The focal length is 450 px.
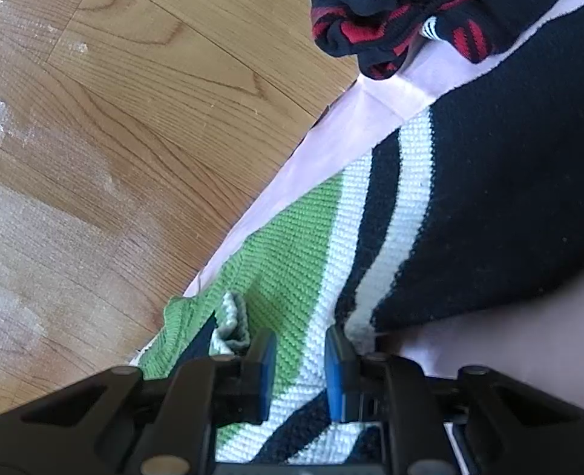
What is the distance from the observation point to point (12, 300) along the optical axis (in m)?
0.374

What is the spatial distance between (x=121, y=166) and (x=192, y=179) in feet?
0.198

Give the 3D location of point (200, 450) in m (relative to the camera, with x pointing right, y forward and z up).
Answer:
(-0.014, 0.061, -0.032)

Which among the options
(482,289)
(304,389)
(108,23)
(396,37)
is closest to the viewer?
(482,289)

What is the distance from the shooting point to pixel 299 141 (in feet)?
1.160

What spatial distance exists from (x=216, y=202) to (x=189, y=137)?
60 millimetres

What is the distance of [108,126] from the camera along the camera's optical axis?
0.326m

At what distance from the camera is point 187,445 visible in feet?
0.205

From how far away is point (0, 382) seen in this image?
410 millimetres

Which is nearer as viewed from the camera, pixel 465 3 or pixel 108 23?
pixel 465 3

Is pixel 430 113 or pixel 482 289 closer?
pixel 482 289

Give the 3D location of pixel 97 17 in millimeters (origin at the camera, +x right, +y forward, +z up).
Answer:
(-151, 289, 169)

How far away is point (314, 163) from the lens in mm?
304

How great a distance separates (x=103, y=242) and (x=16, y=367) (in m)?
0.196

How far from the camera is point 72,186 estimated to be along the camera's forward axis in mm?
342

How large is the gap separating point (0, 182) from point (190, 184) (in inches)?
6.82

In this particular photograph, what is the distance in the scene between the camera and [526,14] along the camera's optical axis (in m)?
0.164

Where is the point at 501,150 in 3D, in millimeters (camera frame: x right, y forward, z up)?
(68, 132, 29)

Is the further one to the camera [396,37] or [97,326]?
[97,326]

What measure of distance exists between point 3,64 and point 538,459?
0.399 metres

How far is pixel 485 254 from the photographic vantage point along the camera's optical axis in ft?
0.373

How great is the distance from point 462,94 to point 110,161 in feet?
0.908

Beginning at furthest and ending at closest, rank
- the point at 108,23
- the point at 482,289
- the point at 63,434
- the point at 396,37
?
the point at 108,23
the point at 396,37
the point at 482,289
the point at 63,434
